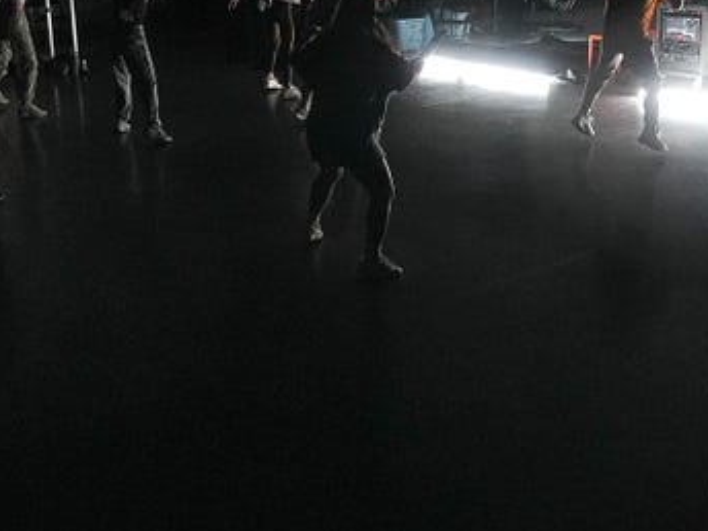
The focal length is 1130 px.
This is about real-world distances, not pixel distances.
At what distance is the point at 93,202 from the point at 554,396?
13.6 ft

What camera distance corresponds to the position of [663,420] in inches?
170

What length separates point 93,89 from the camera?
12.5m

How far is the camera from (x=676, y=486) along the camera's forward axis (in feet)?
12.6

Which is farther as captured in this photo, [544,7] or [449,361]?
[544,7]

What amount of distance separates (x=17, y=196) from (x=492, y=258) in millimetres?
3509

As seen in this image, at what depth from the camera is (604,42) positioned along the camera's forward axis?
8.28 m

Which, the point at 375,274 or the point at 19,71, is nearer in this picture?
the point at 375,274

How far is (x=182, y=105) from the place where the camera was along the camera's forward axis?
11.3 m

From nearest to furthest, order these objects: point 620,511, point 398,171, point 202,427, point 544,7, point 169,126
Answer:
point 620,511 < point 202,427 < point 398,171 < point 169,126 < point 544,7

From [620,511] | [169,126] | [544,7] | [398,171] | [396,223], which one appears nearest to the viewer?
[620,511]

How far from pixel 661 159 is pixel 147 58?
13.4 ft

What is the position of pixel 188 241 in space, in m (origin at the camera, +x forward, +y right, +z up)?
(6.78, -0.98, 0.14)

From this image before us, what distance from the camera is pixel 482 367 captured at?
4.87m

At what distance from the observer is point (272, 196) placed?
7731 mm

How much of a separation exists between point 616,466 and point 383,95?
2.36 m

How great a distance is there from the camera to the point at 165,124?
34.1 ft

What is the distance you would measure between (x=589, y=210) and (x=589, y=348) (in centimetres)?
224

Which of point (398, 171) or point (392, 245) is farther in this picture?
point (398, 171)

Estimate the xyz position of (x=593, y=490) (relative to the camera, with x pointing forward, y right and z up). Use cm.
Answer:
(384, 81, -77)

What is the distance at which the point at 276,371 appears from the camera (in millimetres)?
4916

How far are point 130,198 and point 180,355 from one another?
2.88m

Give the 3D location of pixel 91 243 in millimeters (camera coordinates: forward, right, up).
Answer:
(6794, -1549, 129)
